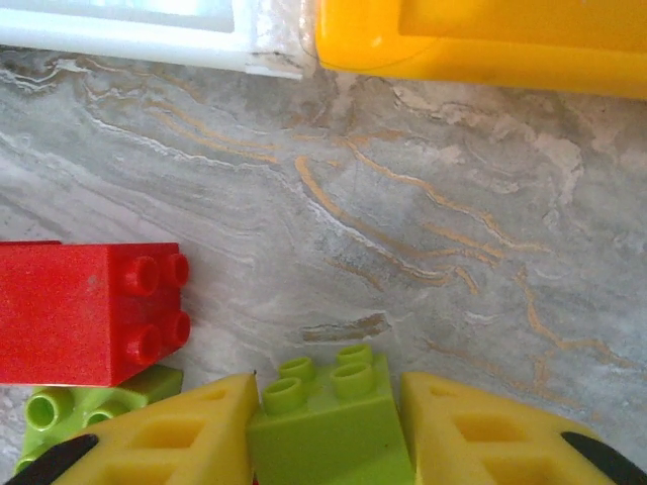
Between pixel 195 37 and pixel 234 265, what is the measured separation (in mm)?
59

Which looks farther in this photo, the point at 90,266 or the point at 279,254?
the point at 279,254

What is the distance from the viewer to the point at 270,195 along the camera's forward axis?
0.11m

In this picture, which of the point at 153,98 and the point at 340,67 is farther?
the point at 153,98

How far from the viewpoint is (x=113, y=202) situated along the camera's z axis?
4.67 inches

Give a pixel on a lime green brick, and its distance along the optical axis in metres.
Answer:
[324,435], 0.079 metres

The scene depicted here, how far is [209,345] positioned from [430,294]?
0.213 feet

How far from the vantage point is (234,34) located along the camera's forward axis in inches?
3.09

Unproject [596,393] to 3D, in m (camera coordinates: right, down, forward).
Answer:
(0.072, 0.040, 0.103)

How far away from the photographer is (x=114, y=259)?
8.7 cm

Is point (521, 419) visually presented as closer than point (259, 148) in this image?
Yes

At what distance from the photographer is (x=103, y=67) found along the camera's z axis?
0.389 feet

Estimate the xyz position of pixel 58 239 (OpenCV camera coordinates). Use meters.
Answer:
(-0.083, -0.001, 0.121)

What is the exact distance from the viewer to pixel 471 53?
0.234 feet

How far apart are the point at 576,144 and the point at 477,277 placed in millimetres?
43

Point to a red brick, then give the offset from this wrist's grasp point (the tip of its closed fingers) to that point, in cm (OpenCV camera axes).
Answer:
[92, 308], offset (-5.2, -2.1, -0.7)

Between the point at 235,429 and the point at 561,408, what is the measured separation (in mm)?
86

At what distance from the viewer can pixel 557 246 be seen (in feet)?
0.34

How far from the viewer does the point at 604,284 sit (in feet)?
0.34
